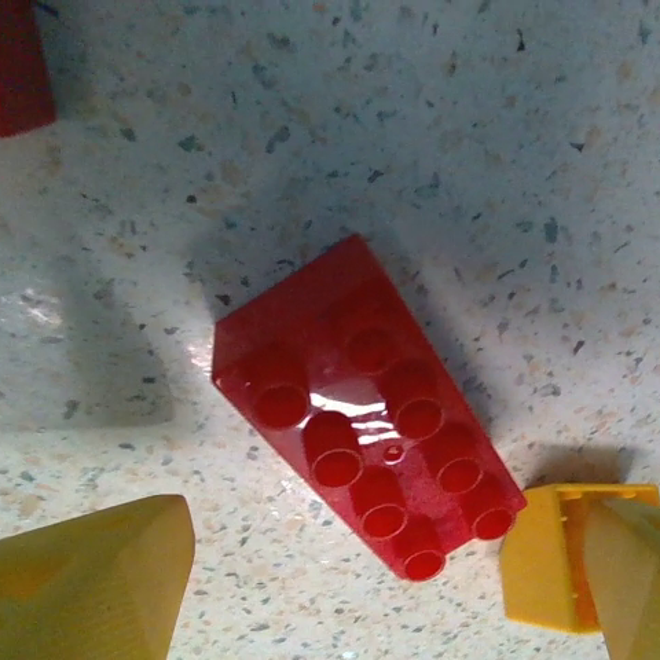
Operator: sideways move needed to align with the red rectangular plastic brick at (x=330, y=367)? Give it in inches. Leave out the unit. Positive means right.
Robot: -0.4
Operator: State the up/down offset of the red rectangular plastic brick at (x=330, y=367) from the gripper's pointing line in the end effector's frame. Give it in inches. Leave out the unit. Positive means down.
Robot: -1.1
